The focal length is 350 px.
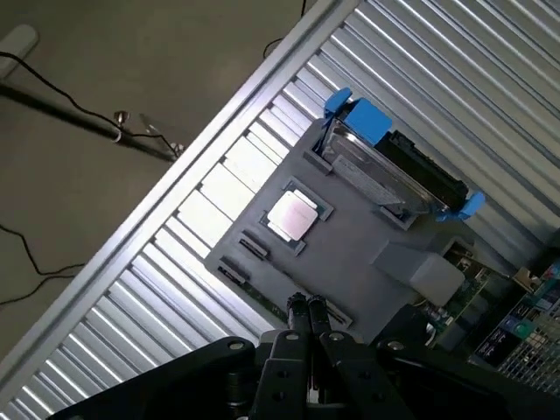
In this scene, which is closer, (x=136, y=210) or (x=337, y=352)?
(x=337, y=352)

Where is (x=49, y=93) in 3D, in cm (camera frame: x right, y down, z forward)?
(-84.2, -44.2, 124.7)

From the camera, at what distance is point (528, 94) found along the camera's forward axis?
371 mm

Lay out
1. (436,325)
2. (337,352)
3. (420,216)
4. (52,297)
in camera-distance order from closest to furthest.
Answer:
(337,352), (436,325), (420,216), (52,297)

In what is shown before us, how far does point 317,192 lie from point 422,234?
12.1cm

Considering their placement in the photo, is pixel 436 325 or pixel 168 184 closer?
pixel 436 325

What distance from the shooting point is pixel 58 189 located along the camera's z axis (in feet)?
4.023

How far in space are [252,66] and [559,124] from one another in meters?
1.025

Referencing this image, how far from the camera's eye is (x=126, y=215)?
121.1cm

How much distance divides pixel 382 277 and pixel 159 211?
0.833 ft

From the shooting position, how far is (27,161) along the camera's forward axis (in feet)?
4.056

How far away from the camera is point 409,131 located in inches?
14.73

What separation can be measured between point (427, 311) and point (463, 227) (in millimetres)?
112

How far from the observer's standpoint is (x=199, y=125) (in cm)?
121.5

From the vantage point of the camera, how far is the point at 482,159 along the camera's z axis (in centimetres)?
37.1

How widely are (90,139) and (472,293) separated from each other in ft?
4.278

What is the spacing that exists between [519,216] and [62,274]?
53.18 inches

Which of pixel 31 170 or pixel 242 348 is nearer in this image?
pixel 242 348

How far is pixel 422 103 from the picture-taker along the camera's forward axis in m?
0.375

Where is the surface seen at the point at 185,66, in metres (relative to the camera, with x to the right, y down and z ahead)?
(-0.335, -0.527, 1.228)

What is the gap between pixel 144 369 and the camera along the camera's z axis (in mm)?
380

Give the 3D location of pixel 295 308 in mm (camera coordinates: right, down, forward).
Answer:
(7, 39, 143)

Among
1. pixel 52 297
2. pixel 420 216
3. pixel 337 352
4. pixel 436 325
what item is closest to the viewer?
pixel 337 352
